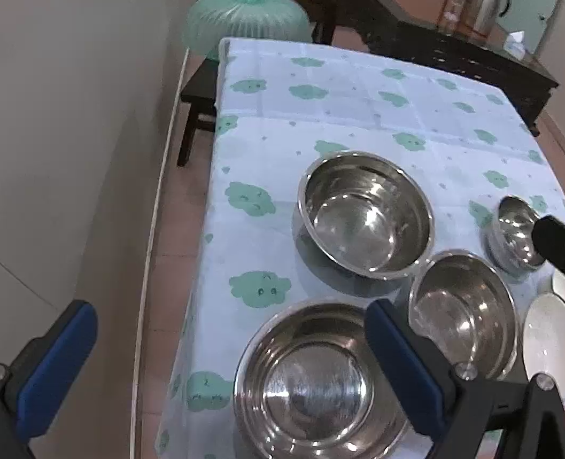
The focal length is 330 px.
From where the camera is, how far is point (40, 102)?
0.345 meters

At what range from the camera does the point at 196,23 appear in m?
1.098

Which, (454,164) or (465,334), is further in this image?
(454,164)

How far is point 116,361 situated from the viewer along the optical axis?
0.694m

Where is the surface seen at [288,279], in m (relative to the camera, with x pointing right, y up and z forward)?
(0.007, -0.058, 0.374)

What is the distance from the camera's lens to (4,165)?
279mm

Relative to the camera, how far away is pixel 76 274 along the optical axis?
0.502 m

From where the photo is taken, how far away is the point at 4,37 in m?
0.226

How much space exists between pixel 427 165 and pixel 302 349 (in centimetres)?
37.5

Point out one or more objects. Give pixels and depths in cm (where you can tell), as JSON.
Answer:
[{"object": "large steel bowl", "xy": [318, 390], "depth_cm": 31.0}, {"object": "small steel bowl", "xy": [513, 238]}, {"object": "medium steel bowl", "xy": [463, 315], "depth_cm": 38.3}, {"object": "bench", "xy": [200, 87], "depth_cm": 103.8}]

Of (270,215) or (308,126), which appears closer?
(270,215)

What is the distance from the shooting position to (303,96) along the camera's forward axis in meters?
0.557

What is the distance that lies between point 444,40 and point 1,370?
1249mm

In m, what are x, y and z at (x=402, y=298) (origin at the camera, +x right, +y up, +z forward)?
(0.138, -0.078, 0.348)

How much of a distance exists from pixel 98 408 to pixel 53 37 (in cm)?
72.9

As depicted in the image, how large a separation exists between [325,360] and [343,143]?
33.1 centimetres

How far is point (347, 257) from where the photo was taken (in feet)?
1.318

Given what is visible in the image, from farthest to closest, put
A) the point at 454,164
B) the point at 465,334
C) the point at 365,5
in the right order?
the point at 365,5 > the point at 454,164 > the point at 465,334
